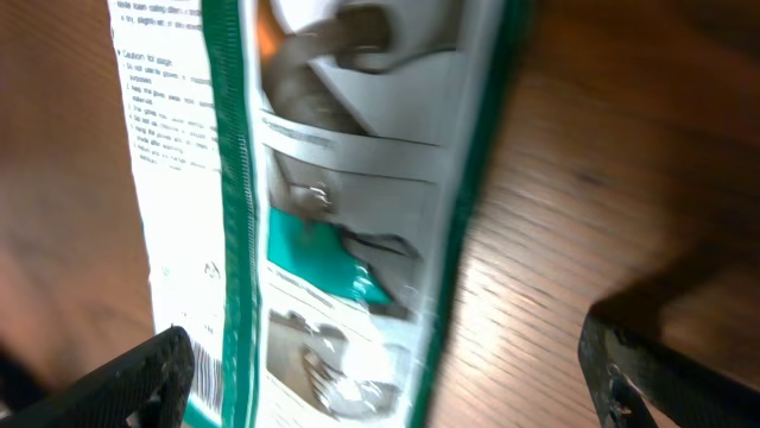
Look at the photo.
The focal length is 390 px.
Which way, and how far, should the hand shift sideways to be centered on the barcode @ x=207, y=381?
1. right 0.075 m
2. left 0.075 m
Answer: 2
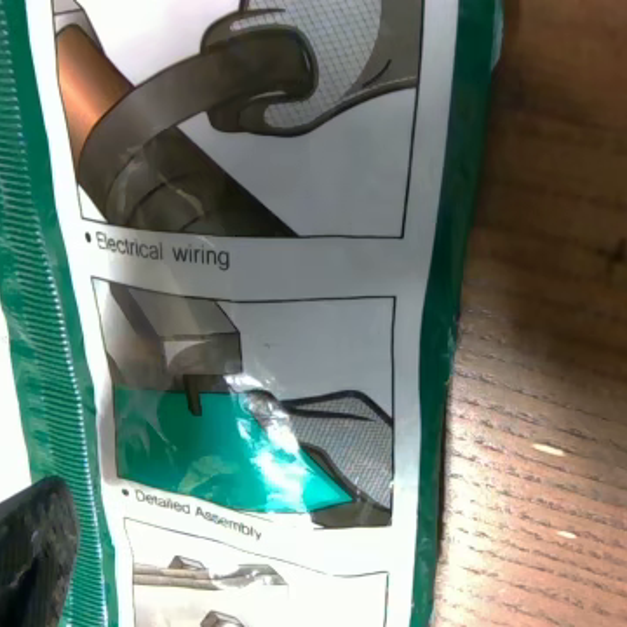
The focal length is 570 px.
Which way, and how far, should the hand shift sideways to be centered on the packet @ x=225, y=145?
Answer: Left 0.017 m.
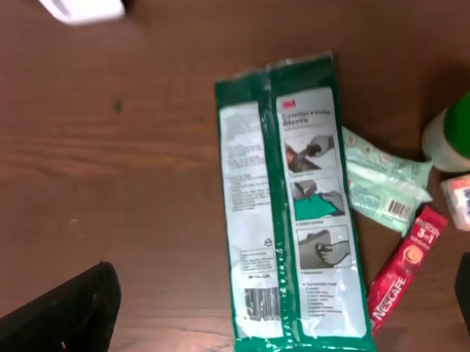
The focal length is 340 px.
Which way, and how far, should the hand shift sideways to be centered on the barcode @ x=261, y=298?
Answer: Left 0.020 m.
